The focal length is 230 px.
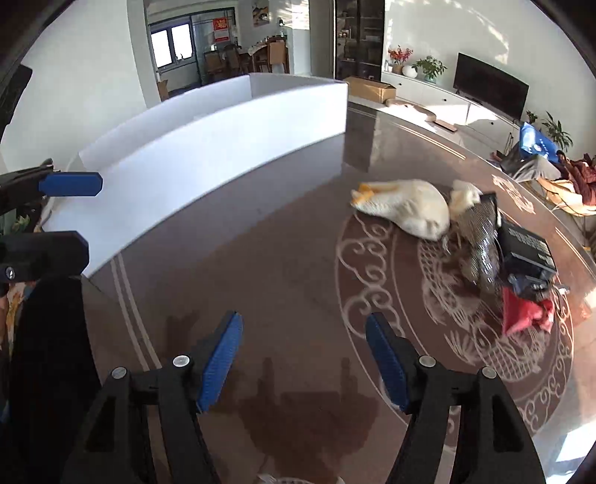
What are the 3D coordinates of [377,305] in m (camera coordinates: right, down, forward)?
(0.062, 0.041, 0.180)

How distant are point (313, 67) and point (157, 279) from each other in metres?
4.927

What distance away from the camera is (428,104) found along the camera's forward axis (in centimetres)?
199.2

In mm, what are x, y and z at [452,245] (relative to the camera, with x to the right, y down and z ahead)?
(167, -11, 216)

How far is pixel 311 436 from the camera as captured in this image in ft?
0.396

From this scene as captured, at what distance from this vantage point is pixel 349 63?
7.983ft

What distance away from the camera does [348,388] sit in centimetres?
14.1

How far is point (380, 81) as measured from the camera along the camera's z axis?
2.165 m

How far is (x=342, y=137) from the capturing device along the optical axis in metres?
0.376

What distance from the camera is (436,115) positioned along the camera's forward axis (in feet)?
6.608

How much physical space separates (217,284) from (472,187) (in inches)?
12.17

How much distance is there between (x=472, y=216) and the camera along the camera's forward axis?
0.166 meters

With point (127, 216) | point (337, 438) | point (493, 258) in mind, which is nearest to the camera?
point (337, 438)

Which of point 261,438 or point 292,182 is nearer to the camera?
point 261,438

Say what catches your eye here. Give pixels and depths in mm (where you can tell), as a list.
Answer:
- white plush duck (406, 209): 204 mm
- red bag (522, 313)
- patterned pouch (481, 242): 162 mm
- dark box (529, 250)

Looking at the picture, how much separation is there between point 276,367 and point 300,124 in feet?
1.068

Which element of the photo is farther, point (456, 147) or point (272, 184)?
point (456, 147)

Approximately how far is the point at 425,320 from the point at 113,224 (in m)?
0.341
